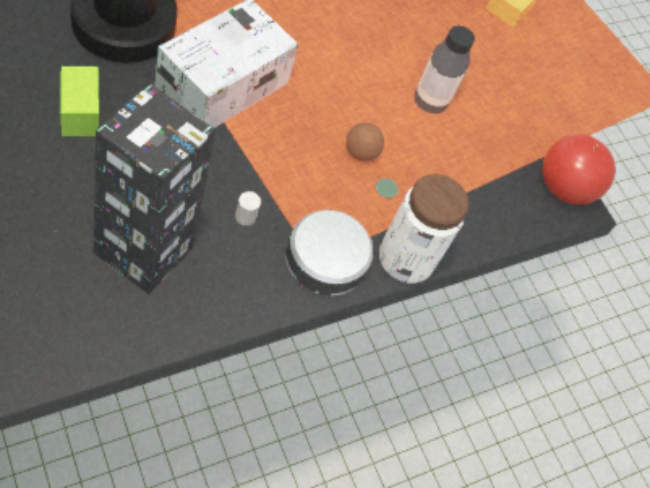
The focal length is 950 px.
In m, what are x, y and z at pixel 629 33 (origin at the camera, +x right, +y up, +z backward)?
(0.777, 0.536, -2.376)

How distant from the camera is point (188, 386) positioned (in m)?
1.682

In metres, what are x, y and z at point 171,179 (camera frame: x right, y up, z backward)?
(-0.124, 0.052, -0.763)

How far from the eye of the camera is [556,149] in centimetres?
104.6

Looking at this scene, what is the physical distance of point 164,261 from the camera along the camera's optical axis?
2.941ft

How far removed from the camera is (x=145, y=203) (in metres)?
0.794

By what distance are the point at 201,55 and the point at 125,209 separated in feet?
0.789

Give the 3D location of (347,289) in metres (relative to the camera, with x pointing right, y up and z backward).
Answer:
(0.023, -0.045, -0.954)

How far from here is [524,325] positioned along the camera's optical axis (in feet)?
6.184

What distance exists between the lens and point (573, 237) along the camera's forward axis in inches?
41.87

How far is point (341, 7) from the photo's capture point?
116.3cm

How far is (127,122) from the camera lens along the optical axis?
76.6 centimetres

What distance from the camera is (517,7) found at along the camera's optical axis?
118.4 cm
